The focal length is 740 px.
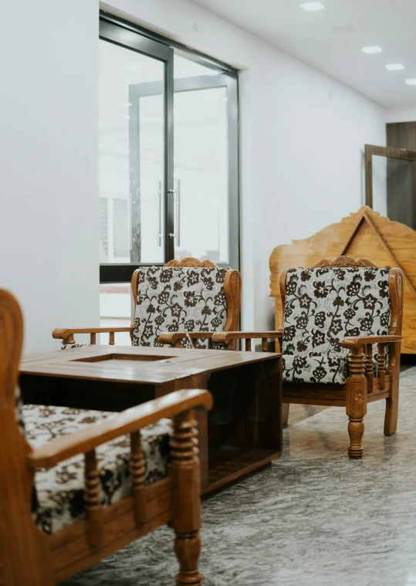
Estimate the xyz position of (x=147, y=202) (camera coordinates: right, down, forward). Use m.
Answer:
(-0.50, -0.74, 6.06)

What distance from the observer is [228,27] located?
6.88m

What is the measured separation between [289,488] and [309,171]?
19.2 ft

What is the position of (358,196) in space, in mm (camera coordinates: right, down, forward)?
(2056, -1318, 10055)

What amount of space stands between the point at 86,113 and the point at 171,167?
1.42 metres

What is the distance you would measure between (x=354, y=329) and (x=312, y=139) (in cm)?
492

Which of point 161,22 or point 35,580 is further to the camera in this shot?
point 161,22

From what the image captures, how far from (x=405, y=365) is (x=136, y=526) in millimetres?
6015

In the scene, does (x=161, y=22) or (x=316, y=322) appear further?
(x=161, y=22)

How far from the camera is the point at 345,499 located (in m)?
3.10

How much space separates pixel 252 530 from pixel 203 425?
43 cm

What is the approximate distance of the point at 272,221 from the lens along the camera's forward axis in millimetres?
7707

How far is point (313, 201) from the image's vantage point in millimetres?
8727

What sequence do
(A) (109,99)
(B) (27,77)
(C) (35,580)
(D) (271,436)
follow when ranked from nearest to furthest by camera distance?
(C) (35,580) → (D) (271,436) → (B) (27,77) → (A) (109,99)

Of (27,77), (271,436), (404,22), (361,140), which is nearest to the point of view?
(271,436)

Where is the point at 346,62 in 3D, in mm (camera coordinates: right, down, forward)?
(1579, -2629, 8414)

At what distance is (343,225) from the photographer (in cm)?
699

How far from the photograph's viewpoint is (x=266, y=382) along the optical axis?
3660mm

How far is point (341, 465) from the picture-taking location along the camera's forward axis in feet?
11.9

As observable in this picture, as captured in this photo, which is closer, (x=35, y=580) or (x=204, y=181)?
(x=35, y=580)

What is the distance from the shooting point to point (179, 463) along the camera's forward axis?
6.57 ft

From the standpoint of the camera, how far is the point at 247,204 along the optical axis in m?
7.23

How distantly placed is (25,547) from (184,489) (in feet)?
1.86
